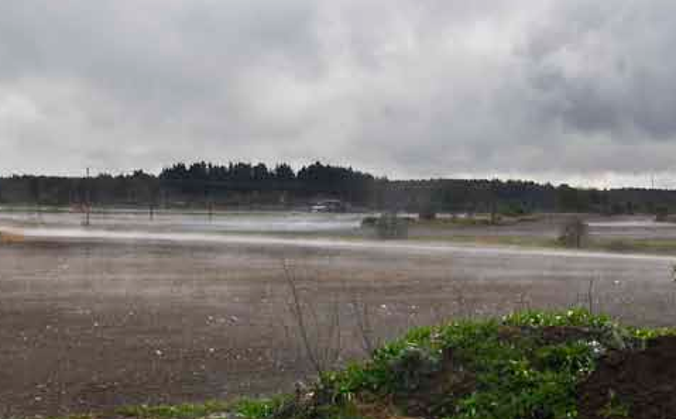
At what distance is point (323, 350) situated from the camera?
764 inches

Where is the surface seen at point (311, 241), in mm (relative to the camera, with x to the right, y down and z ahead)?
(-1258, 1544, 56883)

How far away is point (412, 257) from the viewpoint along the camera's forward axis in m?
45.7

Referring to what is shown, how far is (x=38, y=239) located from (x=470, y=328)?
43.1 metres

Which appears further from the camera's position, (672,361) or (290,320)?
(290,320)

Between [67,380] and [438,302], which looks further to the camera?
[438,302]

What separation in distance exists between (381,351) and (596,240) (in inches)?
2023

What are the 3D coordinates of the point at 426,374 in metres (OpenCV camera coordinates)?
(0.94, 1.74, 12.55)

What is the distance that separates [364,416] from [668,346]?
3.14 metres

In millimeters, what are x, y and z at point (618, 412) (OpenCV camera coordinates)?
(2628, 1900, 11093)

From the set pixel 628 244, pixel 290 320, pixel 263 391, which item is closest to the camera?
pixel 263 391

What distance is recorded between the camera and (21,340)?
66.2ft

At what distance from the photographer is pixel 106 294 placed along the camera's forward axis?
1122 inches

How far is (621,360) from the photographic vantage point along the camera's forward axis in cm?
1193

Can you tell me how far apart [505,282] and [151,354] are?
17.0 metres

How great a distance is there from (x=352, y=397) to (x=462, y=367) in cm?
120

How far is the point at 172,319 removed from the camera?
2345 cm

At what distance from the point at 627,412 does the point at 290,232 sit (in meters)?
57.8

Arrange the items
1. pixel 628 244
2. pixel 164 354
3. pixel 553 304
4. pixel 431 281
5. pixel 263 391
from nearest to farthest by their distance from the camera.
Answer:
pixel 263 391 → pixel 164 354 → pixel 553 304 → pixel 431 281 → pixel 628 244

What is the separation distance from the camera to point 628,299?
29071 millimetres

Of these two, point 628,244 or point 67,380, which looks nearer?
point 67,380

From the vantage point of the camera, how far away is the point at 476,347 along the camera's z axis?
1284cm

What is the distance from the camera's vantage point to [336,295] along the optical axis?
28967mm
